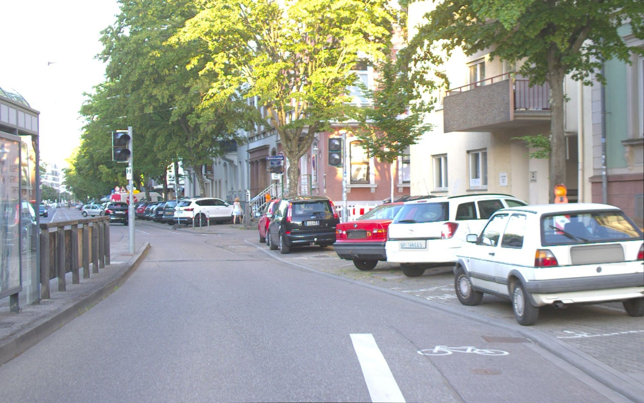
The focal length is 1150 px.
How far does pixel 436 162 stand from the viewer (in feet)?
133

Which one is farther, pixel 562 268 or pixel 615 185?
pixel 615 185

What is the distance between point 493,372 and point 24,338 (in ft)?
15.9

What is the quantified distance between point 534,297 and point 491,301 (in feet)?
9.80

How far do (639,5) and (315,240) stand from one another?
46.6 ft

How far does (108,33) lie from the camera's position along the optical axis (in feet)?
221

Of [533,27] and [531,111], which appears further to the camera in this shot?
[531,111]

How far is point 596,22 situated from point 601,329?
7167 mm

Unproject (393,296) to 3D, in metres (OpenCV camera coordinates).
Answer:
(1.19, 1.59, 18.67)

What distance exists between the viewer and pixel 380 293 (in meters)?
19.2

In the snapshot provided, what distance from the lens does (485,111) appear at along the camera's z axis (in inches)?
1245

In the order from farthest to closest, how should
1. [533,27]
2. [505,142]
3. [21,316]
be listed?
[505,142] > [533,27] > [21,316]

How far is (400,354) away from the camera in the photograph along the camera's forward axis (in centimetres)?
1166

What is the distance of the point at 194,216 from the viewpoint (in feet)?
213

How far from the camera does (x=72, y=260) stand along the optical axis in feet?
57.3

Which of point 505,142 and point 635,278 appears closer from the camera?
point 635,278

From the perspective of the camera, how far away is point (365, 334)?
1328 cm

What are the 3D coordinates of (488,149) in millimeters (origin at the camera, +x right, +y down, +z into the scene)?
(5228, -1471, 35725)

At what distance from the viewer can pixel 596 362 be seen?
35.6 feet

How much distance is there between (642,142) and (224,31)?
55.6ft

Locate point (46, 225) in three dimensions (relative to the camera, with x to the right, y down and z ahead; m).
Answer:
(-3.64, 0.37, 15.33)

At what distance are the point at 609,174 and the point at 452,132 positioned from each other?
466 inches

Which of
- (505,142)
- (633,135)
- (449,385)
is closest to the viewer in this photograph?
(449,385)
